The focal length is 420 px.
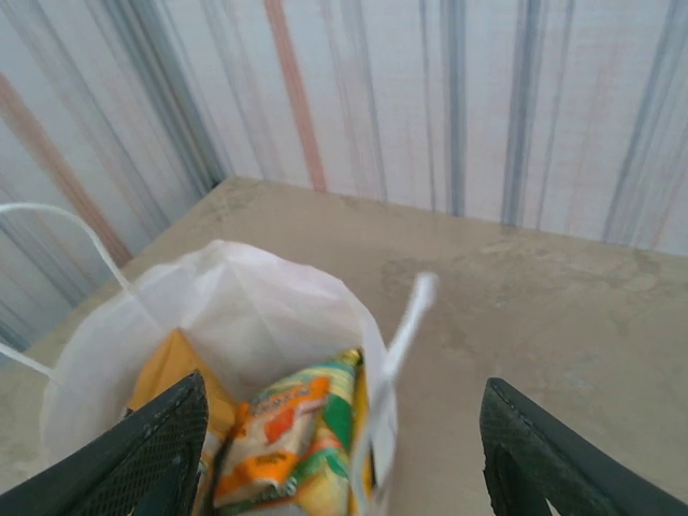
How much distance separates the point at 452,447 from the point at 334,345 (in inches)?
7.38

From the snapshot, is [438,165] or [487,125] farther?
[438,165]

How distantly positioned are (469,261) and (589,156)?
20.1 cm

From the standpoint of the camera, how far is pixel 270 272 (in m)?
0.304

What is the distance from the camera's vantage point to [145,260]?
764 mm

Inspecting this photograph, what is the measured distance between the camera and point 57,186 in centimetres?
70.3

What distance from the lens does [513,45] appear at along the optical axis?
483mm

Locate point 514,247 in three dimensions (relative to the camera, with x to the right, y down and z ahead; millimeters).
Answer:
(250, -11, 611)

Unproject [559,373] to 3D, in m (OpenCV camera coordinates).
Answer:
(0.239, 0.129, 0.461)

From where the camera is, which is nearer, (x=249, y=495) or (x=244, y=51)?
(x=249, y=495)

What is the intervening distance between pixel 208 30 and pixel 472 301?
1.973 feet

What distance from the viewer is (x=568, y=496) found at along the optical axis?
0.062 m

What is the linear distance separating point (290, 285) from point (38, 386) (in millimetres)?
518

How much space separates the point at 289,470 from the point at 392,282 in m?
0.380

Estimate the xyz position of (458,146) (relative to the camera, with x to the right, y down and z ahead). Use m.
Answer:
(0.167, -0.155, 0.605)

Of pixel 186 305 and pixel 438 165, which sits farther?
pixel 438 165

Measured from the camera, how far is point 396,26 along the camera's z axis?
1.760 ft

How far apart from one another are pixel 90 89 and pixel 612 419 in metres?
0.873

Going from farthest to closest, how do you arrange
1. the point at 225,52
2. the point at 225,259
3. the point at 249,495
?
the point at 225,52 > the point at 225,259 > the point at 249,495

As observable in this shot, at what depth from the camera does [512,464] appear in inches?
3.20

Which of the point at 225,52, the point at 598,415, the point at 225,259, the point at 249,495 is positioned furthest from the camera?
the point at 225,52

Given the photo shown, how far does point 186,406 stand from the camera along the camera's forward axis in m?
0.082

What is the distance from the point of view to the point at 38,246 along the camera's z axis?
697 millimetres
